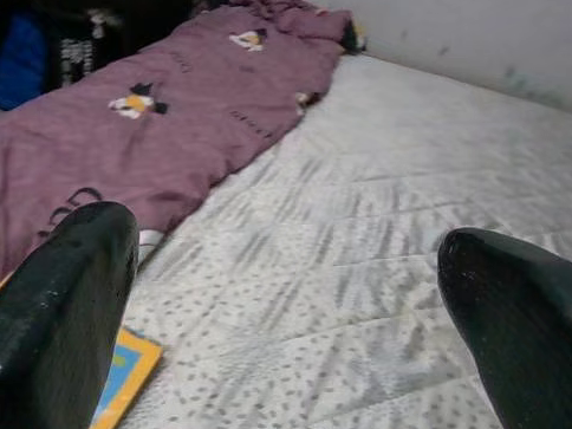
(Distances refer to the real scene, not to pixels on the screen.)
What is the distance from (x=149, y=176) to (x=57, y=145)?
0.172 metres

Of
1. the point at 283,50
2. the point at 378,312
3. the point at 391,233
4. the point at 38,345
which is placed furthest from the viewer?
the point at 283,50

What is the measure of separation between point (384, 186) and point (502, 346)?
74.0 centimetres

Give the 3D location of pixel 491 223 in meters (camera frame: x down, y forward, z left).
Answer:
(0.015, 0.769, -0.320)

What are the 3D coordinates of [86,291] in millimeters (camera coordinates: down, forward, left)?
(12, 71, 30)

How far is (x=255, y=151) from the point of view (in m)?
0.815

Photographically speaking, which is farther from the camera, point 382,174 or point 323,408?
point 382,174

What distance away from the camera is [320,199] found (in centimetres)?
74.6

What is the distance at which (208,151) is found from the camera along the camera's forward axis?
750 mm

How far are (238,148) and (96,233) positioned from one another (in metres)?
0.727

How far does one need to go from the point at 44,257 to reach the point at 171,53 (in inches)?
41.90

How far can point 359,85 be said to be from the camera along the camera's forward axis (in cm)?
117.3

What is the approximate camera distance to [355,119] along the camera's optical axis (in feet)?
3.279

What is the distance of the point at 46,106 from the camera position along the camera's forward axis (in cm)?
80.6

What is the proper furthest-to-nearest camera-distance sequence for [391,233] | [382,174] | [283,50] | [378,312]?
[283,50] > [382,174] > [391,233] > [378,312]

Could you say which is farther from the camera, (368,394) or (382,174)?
(382,174)

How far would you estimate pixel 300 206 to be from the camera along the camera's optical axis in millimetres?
719

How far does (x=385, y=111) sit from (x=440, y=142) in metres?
0.149

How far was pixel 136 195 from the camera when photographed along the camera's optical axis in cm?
60.8

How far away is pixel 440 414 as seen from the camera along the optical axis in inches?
18.74

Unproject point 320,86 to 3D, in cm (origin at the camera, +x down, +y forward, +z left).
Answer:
(-28.2, 106.3, -7.6)

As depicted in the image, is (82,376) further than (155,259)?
No

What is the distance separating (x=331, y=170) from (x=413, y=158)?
0.183 metres
